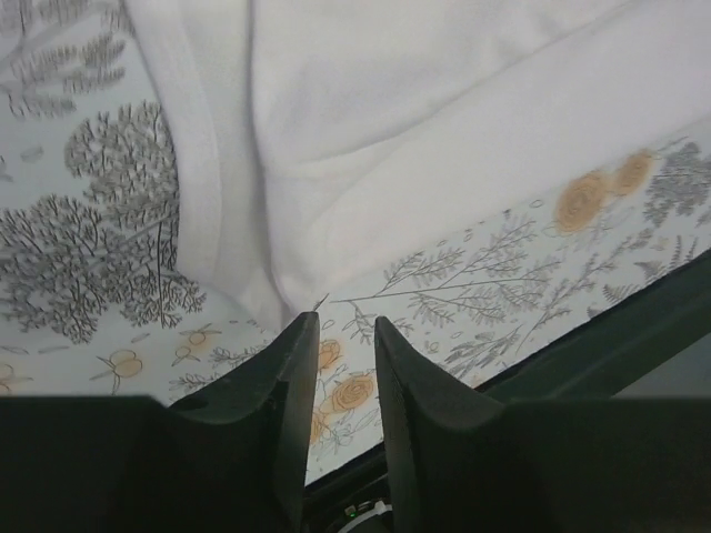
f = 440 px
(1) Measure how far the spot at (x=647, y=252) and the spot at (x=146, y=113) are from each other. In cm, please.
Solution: 33.7
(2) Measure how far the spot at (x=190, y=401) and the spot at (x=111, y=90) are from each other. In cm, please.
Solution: 10.8
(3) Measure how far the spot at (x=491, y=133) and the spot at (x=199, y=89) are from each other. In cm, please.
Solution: 13.1
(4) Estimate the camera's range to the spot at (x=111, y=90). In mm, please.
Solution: 134
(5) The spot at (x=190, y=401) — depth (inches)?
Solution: 3.0
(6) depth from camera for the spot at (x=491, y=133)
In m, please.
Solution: 0.203
